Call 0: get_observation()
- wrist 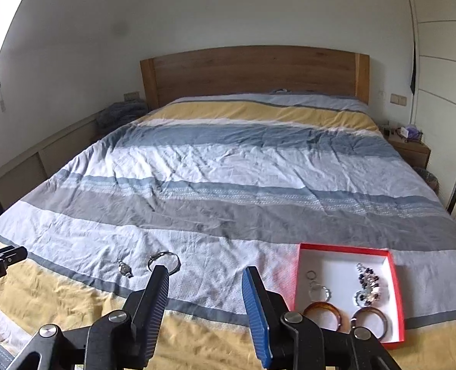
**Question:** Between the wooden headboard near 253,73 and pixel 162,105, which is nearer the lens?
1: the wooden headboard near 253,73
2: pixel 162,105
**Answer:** 1

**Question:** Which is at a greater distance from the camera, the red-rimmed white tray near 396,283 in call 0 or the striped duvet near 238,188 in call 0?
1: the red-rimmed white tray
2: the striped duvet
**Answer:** 2

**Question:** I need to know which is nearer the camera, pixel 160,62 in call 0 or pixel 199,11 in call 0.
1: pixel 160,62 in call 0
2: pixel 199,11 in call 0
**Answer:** 2

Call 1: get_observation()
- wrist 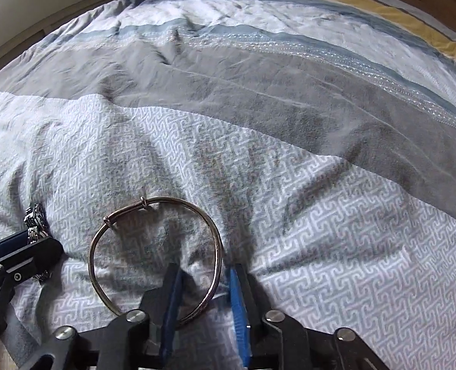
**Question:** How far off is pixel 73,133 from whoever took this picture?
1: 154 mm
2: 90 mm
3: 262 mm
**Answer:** 1

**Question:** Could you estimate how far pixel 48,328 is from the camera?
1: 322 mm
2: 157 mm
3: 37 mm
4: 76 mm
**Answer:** 4

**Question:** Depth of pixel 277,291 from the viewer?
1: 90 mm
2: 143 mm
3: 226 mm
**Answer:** 1

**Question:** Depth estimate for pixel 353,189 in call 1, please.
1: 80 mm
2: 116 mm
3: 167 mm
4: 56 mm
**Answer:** 2

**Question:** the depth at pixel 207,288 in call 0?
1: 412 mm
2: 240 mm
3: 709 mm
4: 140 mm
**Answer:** 1

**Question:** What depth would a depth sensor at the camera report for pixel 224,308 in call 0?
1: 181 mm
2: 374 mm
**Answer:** 2

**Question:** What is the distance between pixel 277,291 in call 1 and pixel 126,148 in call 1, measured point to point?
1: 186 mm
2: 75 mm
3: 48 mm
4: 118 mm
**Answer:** 4

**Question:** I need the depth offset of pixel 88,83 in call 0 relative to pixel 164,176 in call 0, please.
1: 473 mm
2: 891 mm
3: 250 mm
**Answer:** 2

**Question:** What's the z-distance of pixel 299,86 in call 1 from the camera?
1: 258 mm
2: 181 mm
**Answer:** 2

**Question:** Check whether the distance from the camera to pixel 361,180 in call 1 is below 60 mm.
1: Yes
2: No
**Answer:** 2

